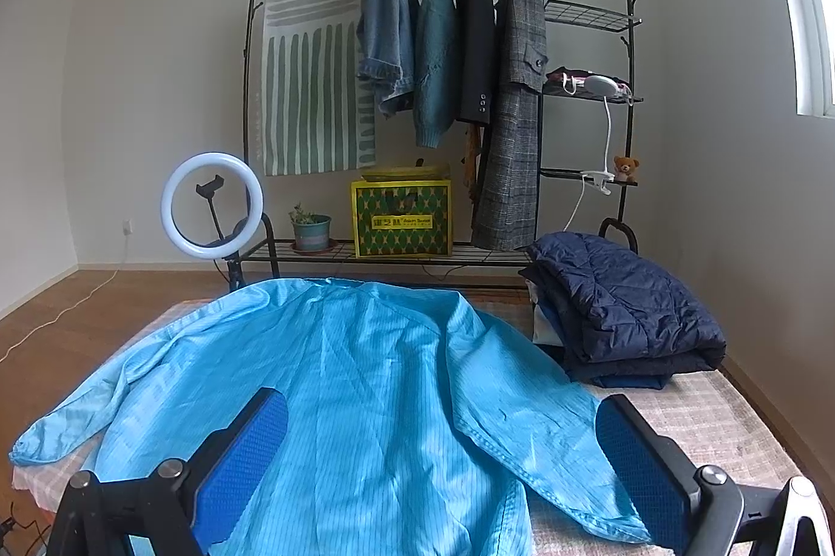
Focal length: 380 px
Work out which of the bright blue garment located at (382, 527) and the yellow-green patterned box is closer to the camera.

the bright blue garment

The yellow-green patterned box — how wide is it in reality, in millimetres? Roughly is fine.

330 mm

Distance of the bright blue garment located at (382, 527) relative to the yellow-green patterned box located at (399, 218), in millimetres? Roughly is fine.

1046 mm

